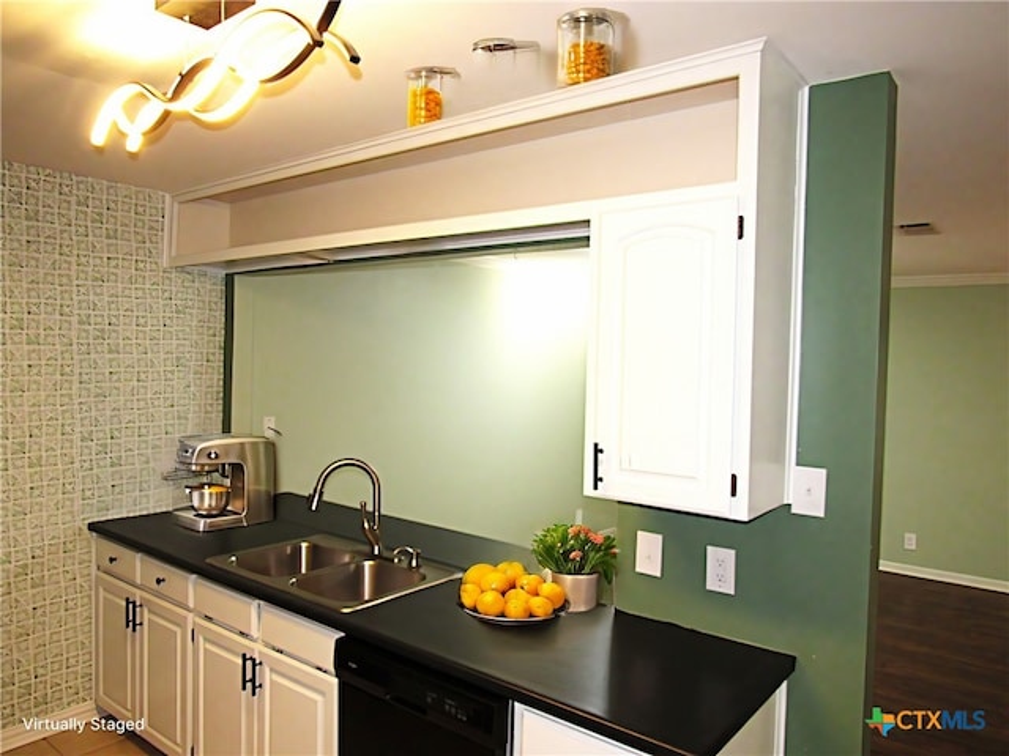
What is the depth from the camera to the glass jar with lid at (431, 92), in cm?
198.0
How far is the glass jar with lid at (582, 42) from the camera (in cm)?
168.1
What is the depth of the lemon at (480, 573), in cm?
235.7
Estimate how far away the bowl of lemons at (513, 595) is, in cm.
224.6
